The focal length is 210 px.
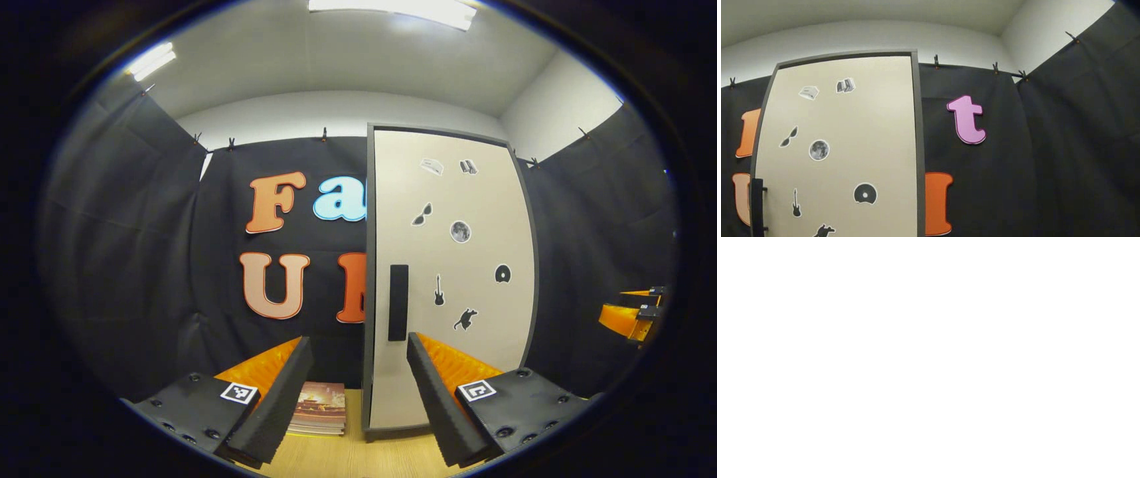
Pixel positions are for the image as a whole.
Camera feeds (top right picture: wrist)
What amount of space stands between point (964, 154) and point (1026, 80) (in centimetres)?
81.0

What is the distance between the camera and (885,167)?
0.362 meters

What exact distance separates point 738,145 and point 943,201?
3.373 ft

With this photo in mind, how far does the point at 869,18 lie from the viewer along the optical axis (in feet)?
5.925

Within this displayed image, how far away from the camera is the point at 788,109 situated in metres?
0.383

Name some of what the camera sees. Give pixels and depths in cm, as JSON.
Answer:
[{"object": "door", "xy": [845, 201], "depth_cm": 31.8}]

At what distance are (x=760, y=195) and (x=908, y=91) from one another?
40.5 centimetres

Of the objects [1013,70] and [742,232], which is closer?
[742,232]

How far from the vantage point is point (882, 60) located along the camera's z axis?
47.9 cm

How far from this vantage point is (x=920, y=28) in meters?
1.885

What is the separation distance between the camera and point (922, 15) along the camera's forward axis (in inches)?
75.86

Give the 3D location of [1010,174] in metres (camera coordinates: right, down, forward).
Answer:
(0.398, 0.274, 0.902)

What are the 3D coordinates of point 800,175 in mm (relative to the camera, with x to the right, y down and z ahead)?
(-253, 114, 324)

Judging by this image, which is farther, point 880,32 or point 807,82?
point 880,32

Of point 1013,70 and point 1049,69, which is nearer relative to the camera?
point 1049,69

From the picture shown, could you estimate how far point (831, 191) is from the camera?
322 mm

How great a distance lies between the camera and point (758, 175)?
0.304m

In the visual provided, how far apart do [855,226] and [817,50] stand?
63.67 inches
